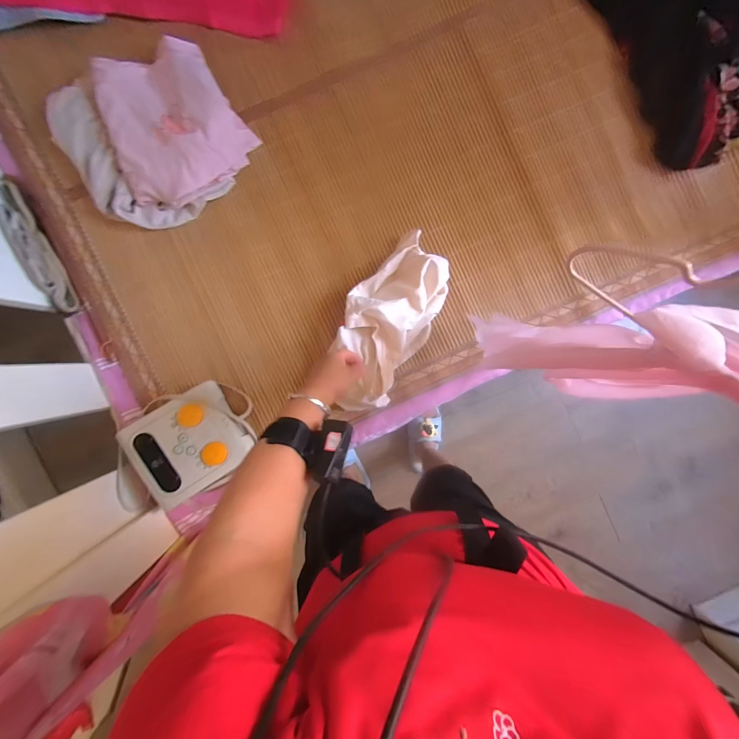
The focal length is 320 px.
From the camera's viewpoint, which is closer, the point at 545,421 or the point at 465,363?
the point at 465,363

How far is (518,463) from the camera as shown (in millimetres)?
1160

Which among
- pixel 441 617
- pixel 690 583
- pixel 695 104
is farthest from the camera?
pixel 690 583

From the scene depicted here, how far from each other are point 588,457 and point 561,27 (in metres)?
1.220

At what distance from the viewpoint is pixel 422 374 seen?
0.671m

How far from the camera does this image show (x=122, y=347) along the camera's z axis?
651 mm

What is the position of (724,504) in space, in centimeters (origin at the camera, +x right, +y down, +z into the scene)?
(126.2, 47.8, 112.2)

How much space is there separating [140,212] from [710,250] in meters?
1.177

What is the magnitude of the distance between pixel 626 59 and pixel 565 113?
0.165m

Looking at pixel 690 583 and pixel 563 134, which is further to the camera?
pixel 690 583

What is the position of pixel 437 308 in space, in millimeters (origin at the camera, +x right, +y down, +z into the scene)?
(139, -125, 643)

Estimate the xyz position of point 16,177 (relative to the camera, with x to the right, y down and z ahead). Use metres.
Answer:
(-0.703, -0.382, 0.629)

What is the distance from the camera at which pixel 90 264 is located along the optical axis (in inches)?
25.42

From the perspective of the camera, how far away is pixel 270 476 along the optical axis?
30.8 cm

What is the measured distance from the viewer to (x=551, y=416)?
1.134 metres

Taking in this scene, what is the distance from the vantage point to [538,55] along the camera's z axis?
64.6 cm

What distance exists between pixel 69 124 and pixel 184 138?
219mm

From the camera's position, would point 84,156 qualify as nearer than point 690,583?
Yes

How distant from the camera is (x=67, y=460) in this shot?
1.223m

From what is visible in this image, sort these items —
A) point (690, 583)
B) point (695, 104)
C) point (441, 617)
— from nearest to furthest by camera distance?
point (441, 617), point (695, 104), point (690, 583)

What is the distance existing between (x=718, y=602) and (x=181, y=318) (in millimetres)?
1898

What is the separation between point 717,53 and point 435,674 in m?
1.066

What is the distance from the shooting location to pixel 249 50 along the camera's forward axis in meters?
0.642
